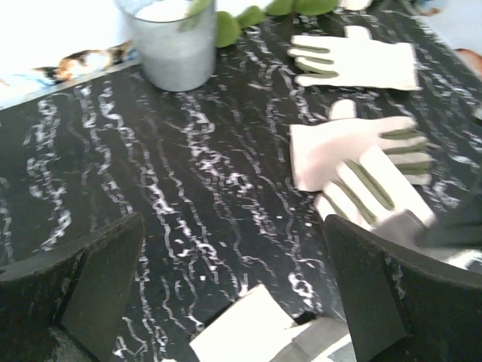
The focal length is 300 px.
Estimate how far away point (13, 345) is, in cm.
6.7
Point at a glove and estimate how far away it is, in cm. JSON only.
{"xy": [354, 60], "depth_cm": 61.3}
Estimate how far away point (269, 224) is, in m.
0.48
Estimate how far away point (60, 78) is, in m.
0.59
